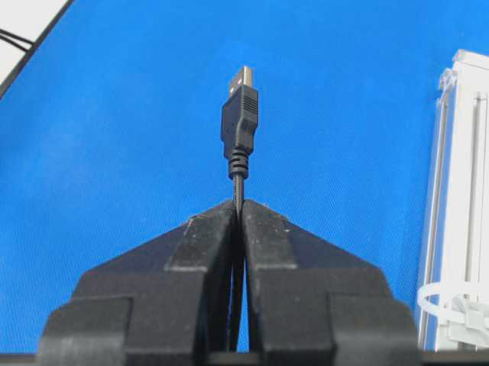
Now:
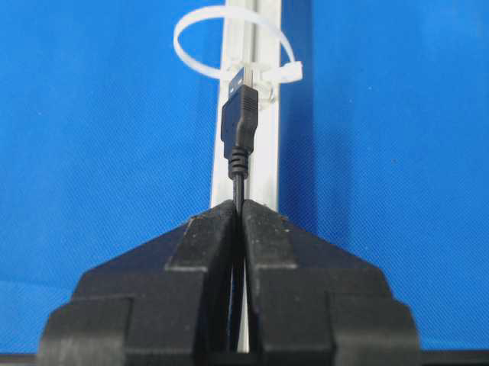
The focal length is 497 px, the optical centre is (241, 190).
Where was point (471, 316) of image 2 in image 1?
out of view
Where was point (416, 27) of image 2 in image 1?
out of view
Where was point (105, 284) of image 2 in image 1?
on the gripper
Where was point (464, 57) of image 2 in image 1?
out of view
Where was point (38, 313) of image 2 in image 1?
out of view
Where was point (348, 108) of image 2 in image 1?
out of view
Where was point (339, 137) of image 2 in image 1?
out of view
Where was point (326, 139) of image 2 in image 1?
out of view
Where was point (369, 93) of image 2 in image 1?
out of view
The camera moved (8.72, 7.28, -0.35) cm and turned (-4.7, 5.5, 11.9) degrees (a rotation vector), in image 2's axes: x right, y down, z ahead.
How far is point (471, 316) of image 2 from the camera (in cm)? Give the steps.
In image 1: out of view, so can't triangulate
Depth by eye ≈ 22.7 cm
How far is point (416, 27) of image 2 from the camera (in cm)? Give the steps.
In image 1: out of view, so can't triangulate
Depth by eye ≈ 30.0 cm
